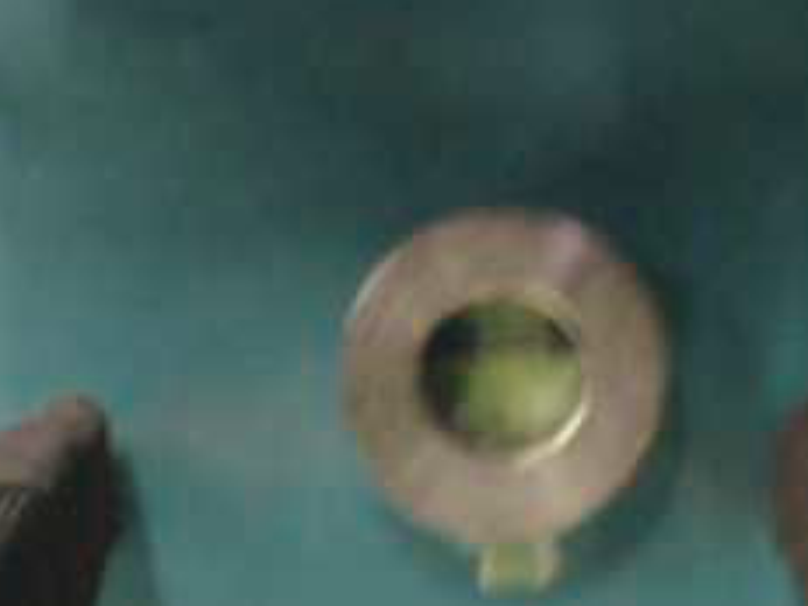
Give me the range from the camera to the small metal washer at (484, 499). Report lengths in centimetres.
16.1
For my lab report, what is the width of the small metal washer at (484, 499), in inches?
0.9
